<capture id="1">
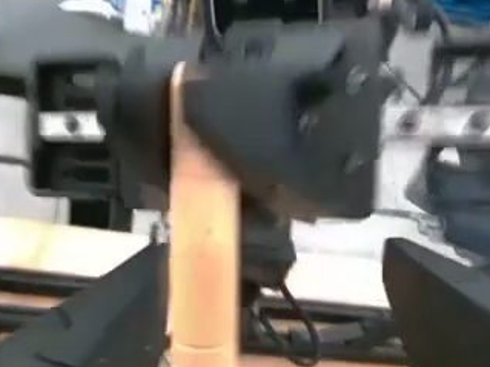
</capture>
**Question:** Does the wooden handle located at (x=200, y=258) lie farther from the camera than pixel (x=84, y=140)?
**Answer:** no

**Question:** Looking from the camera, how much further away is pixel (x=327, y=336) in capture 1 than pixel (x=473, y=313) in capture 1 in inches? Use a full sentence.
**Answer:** Pixel (x=327, y=336) in capture 1 is more remote from the camera than pixel (x=473, y=313) in capture 1 by 18.1 in.

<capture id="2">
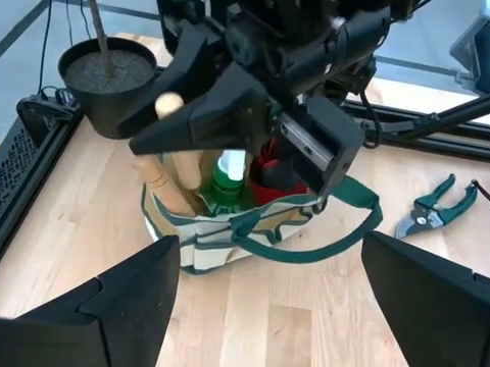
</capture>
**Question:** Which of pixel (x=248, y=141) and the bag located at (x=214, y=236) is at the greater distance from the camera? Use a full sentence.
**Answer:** Of pixel (x=248, y=141) and the bag located at (x=214, y=236), the more remote from the camera is the bag located at (x=214, y=236).

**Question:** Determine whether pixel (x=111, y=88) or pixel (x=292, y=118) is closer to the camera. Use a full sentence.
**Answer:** Comparing how far pixel (x=111, y=88) and pixel (x=292, y=118) are from the camera, the nearer is pixel (x=292, y=118).

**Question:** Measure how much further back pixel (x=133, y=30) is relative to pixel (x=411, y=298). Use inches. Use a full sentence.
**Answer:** The distance from the camera to pixel (x=133, y=30) exceeds that to pixel (x=411, y=298) by 79.1 in.

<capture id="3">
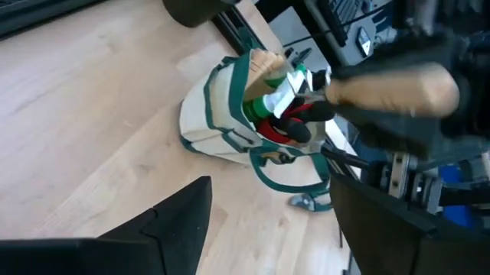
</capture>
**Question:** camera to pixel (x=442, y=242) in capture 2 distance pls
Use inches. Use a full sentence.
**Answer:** Pixel (x=442, y=242) in capture 2 has a depth from the camera of 17.6 in.

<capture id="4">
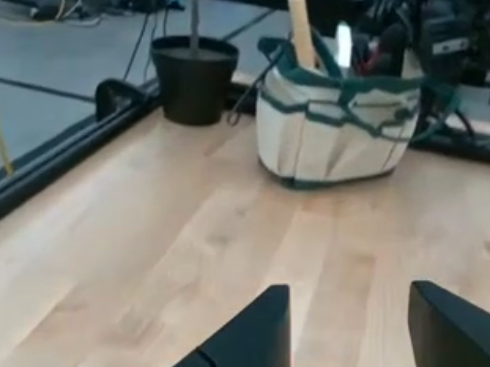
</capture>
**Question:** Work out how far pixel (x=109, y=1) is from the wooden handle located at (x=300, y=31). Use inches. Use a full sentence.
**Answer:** From pixel (x=109, y=1) to the wooden handle located at (x=300, y=31) it is 180.0 in.

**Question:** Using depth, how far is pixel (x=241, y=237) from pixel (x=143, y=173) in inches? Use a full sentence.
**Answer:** The direct distance between pixel (x=241, y=237) and pixel (x=143, y=173) works out to 6.2 in.

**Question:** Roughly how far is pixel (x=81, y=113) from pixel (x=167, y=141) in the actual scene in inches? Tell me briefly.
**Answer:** The distance from pixel (x=81, y=113) to pixel (x=167, y=141) is 91.6 in.

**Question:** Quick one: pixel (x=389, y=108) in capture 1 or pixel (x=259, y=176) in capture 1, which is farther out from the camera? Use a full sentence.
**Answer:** Depth comparison of pixel (x=259, y=176) in capture 1 and pixel (x=389, y=108) in capture 1: the farther is pixel (x=389, y=108) in capture 1.

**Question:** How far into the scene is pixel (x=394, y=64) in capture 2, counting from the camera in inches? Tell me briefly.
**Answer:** The scene depth at pixel (x=394, y=64) in capture 2 is 83.2 in.

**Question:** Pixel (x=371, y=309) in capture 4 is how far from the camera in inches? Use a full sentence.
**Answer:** The image puts pixel (x=371, y=309) in capture 4 at a depth of 16.5 in.

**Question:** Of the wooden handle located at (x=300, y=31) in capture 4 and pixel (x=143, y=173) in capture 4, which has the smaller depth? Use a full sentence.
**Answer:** Comparing the wooden handle located at (x=300, y=31) in capture 4 and pixel (x=143, y=173) in capture 4, the smaller distance from the camera belongs to the wooden handle located at (x=300, y=31) in capture 4.

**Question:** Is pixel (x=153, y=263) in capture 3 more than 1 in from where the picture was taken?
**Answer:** yes

